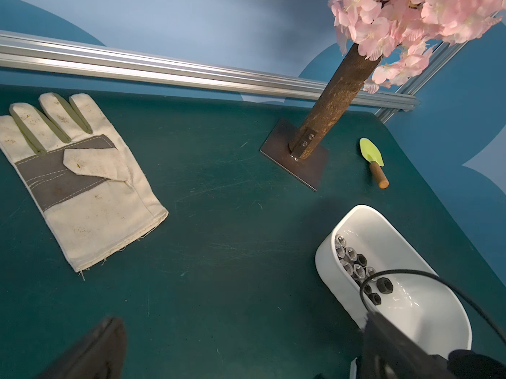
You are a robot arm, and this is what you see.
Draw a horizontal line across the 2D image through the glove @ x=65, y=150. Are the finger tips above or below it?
Below.
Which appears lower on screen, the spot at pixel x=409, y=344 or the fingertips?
The spot at pixel x=409, y=344.
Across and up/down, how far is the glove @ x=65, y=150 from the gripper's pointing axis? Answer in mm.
243 millimetres to the left, then 32 millimetres down.
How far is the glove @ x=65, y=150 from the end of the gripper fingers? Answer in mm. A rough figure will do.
349 millimetres.
